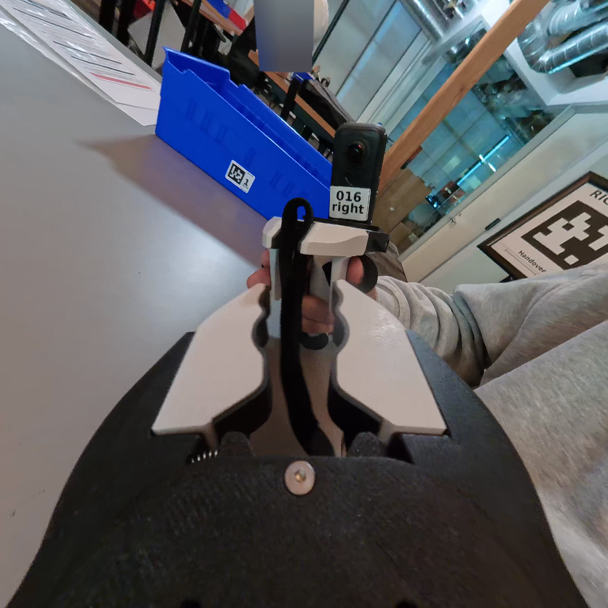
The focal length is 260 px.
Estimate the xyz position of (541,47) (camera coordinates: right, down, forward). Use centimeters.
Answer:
(249.3, -269.2, 267.6)

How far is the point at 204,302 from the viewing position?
0.240 m

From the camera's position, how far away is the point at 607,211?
62.9 centimetres

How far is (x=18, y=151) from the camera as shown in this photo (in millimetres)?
217

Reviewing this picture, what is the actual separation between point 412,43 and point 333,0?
5.645 feet

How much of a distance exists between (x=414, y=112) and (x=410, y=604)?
6.411 metres

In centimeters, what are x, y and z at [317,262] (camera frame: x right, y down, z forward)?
(1.1, -3.3, 20.6)

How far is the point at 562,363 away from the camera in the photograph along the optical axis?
0.747 ft

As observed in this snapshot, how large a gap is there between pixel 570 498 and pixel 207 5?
456.0 centimetres

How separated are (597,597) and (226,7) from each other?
494.5 cm

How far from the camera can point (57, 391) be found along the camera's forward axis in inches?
5.51

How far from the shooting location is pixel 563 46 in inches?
99.38

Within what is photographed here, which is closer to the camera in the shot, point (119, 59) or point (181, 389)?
point (181, 389)

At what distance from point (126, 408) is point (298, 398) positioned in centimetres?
17.5

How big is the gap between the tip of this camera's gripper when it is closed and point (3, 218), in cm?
21.6

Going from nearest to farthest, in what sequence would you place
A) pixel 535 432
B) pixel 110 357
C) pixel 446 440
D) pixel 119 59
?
1. pixel 446 440
2. pixel 110 357
3. pixel 535 432
4. pixel 119 59

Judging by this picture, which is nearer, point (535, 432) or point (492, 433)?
point (492, 433)

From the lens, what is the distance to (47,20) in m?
0.382

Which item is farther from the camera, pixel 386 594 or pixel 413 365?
pixel 413 365

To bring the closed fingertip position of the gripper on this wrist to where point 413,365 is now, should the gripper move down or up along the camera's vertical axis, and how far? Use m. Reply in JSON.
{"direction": "down", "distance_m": 0.028}

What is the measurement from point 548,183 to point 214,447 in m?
3.695

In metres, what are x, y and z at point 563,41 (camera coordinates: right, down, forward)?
(2.712, -2.745, 2.663)

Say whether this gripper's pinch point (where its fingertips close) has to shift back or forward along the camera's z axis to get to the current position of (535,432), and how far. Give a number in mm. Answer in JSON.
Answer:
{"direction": "forward", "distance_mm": 75}

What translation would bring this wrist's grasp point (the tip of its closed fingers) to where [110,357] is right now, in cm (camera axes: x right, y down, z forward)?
(-12.4, 4.4, 2.1)

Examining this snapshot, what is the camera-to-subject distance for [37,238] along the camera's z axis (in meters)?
0.183

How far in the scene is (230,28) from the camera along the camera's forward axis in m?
2.912

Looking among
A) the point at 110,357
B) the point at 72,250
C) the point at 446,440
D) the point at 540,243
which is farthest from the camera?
the point at 540,243
